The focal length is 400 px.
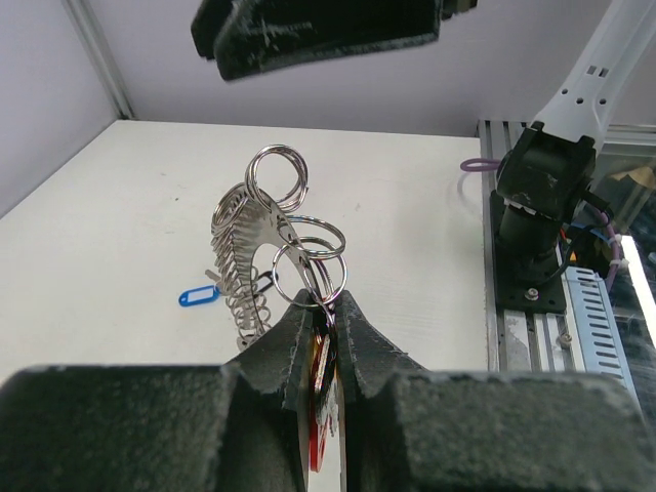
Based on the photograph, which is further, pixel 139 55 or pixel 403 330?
pixel 139 55

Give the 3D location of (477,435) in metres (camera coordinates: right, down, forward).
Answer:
(0.012, 0.014, 0.031)

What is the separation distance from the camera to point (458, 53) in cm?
63.2

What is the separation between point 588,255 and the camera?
18.87 inches

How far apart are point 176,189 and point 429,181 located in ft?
1.270

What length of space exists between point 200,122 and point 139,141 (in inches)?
5.71

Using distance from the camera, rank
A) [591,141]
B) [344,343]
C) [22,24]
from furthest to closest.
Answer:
[22,24] → [591,141] → [344,343]

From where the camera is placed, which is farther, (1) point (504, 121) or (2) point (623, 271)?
(1) point (504, 121)

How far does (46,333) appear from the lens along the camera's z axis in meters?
0.450

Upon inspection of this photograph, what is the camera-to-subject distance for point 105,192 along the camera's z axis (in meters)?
0.636

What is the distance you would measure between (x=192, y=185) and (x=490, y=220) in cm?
44.2

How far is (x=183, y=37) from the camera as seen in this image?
2.337 ft

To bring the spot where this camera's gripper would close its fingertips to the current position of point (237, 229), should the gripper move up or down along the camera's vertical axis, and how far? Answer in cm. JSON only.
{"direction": "up", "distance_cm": 2.7}

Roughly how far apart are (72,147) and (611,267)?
886mm

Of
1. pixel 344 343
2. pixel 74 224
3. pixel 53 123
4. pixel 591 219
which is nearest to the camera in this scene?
pixel 344 343

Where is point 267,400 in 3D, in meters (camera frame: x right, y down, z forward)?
(-0.007, 0.017, 0.046)

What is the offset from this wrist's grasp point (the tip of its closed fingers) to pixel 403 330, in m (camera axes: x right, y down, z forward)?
(0.078, 0.066, 0.269)

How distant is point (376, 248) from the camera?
50.4 cm

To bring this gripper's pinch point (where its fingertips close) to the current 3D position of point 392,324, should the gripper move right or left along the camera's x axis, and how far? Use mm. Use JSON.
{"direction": "right", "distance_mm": 67}

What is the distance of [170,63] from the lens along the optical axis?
0.756 metres

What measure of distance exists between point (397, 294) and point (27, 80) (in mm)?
691

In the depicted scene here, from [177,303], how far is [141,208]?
20.9 cm

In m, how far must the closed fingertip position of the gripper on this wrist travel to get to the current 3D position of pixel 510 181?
0.320

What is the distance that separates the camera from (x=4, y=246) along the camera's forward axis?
56.3 centimetres

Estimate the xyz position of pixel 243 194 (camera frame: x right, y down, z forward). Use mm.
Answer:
(-33, -22, 156)

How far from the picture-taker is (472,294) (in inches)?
17.49
